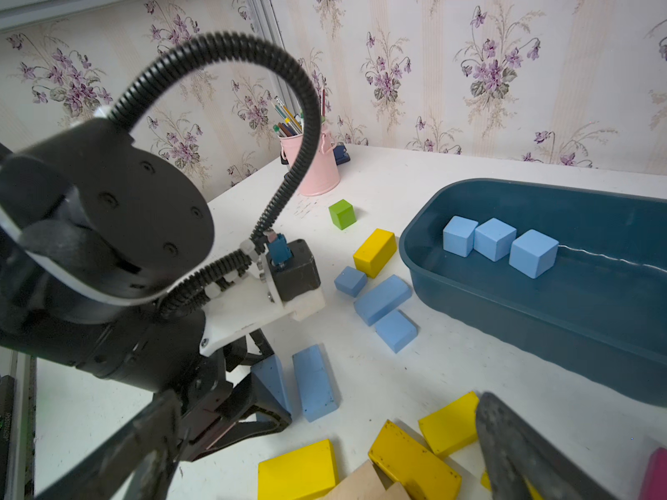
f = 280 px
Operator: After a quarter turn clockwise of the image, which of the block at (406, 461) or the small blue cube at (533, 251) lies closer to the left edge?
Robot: The block.
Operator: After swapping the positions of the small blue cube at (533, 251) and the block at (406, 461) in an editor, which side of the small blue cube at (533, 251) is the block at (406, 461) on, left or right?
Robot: Right.
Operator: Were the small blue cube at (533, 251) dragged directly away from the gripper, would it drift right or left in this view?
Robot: Right.
